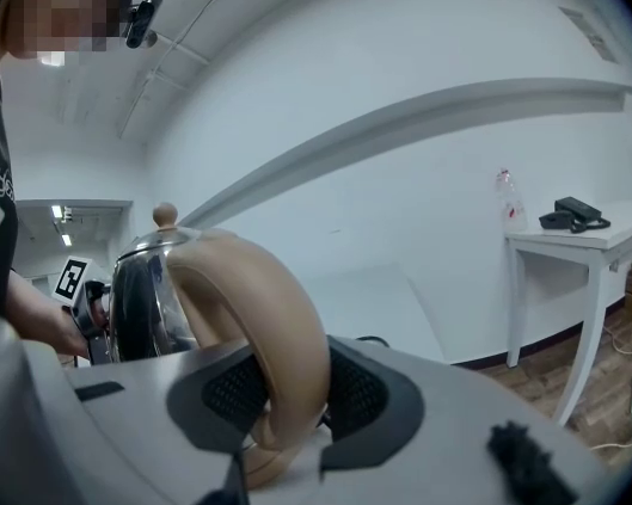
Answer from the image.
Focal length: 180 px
Pick the nearer of the spot at pixel (x=246, y=110) and the spot at pixel (x=375, y=137).
The spot at pixel (x=375, y=137)
Report the depth value at the spot at pixel (x=380, y=209). Report lengths in m.
0.900 m
How far away does the spot at pixel (x=227, y=106) sit from the point where this was shot (m)?
1.052 m
